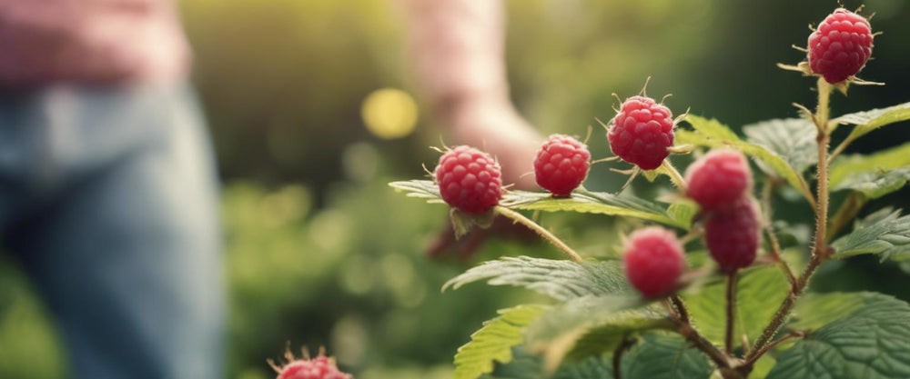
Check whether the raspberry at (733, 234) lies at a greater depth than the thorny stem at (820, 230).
nope
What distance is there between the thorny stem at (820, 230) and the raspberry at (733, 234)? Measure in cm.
8.2
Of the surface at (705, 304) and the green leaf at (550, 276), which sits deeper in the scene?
surface at (705, 304)
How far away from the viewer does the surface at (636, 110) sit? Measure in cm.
45.2
